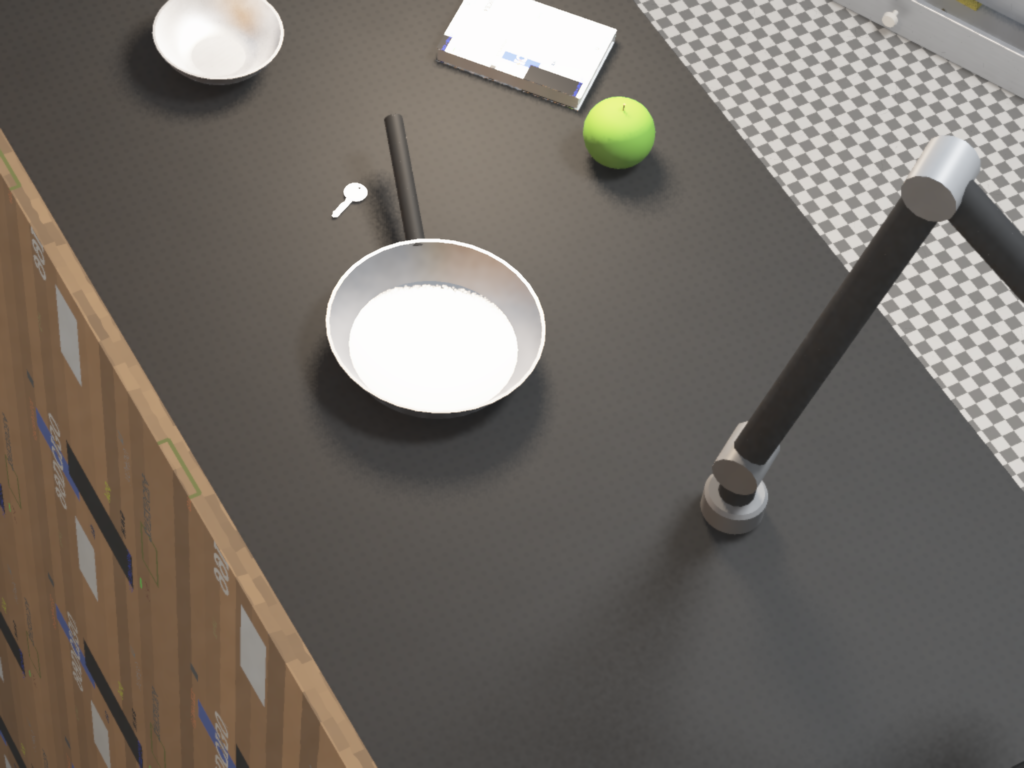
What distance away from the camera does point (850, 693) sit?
2.624m

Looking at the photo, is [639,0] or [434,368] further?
[639,0]

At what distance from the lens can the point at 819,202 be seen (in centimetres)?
425.2

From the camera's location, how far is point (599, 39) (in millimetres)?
3116

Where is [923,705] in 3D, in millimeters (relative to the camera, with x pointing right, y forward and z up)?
(421, 2623, -329)

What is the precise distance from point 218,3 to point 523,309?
22.65 inches

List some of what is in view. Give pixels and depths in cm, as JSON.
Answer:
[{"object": "bowl", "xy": [218, 38], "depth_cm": 308.5}, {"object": "key", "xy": [351, 196], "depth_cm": 295.6}]

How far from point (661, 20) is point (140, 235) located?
1776 mm

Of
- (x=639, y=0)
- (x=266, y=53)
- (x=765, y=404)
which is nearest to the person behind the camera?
(x=765, y=404)

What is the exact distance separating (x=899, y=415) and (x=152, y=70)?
97.1 cm

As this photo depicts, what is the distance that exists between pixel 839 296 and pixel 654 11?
7.088 ft

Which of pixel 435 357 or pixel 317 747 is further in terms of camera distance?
pixel 435 357

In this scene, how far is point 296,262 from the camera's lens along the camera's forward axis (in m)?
2.895

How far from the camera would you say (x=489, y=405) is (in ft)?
9.188

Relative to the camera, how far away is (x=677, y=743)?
2571 mm

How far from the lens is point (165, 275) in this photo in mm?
2867

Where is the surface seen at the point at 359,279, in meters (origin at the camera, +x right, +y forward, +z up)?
(-0.169, 2.849, 0.116)

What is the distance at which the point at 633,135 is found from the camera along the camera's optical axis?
2.966 meters
